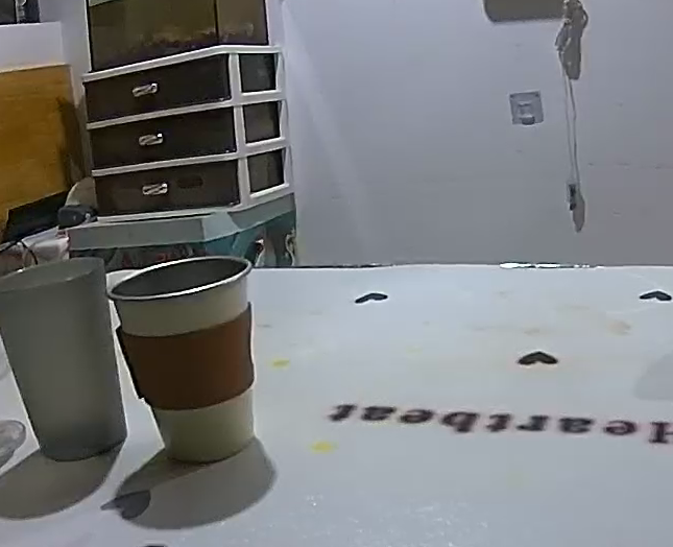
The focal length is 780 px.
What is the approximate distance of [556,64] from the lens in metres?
1.26

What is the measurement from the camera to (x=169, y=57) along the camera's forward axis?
1.31m

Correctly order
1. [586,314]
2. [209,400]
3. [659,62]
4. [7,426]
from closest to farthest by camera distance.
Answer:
[209,400] < [7,426] < [586,314] < [659,62]

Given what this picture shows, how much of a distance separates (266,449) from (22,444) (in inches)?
7.12

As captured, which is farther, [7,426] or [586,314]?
[586,314]

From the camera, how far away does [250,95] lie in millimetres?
1361

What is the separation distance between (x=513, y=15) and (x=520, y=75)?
0.355ft

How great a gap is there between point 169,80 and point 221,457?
40.36 inches

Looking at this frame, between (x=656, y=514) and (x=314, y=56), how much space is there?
1258 mm

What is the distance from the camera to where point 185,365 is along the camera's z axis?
41.1 cm

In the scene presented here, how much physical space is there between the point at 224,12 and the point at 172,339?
3.410ft

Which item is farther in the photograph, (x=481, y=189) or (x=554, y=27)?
(x=481, y=189)

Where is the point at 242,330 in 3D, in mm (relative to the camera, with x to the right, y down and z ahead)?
(-52, 31, 424)

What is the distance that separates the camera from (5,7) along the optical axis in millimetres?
1598

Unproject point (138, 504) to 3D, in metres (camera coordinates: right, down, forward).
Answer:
(-0.108, 0.120, 0.393)

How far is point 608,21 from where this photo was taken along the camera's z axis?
120.1cm

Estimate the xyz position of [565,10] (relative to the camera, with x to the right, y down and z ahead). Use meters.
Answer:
(0.374, -0.455, 1.229)

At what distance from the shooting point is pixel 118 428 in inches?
18.47

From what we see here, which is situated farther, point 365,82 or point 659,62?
point 365,82

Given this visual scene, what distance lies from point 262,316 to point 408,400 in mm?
246

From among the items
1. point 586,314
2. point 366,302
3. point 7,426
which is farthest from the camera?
point 366,302

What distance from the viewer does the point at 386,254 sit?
4.859 feet

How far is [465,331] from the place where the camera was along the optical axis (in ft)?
1.93
